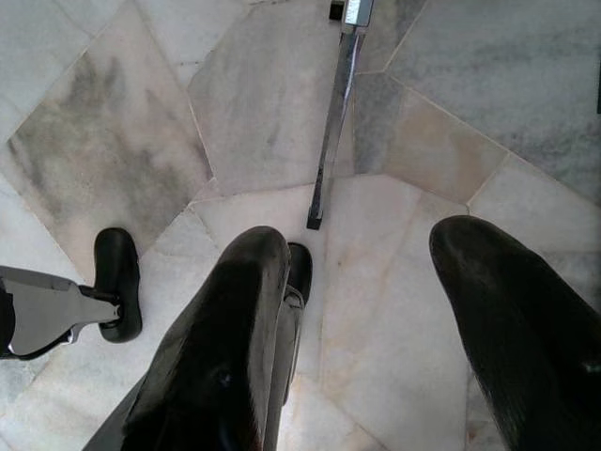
### How much farther into the scene does point (500, 162) lie than point (154, 363)?
0.574 m

### Find the distance between point (43, 120) and the camera.
0.648 m

### Report the depth value at point (567, 106).
0.630 m

### How far apart are point (187, 194) and point (154, 363) in real space, point to point?
0.614 m

### the depth at point (187, 194)?
0.646 m

### For this image, determine the depth of point (128, 352).
0.661 m

### For this image, determine the depth of point (14, 135).
0.650 m

